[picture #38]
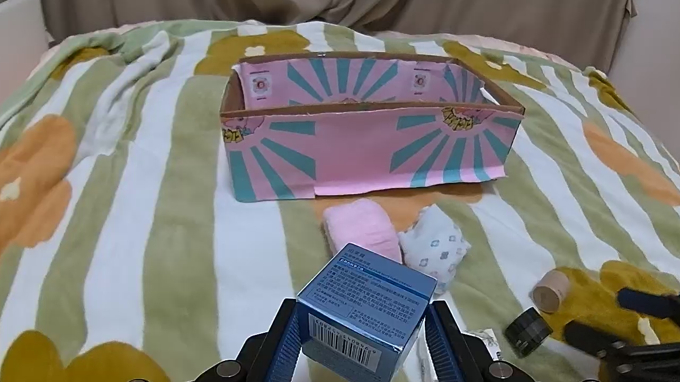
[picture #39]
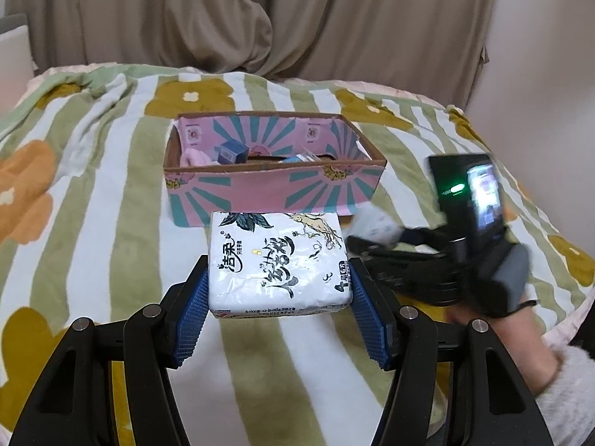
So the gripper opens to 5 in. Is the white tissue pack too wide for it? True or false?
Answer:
false
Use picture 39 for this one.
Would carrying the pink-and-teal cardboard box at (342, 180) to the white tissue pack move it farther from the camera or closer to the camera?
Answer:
closer
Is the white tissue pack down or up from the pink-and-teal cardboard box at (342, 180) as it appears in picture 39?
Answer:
down
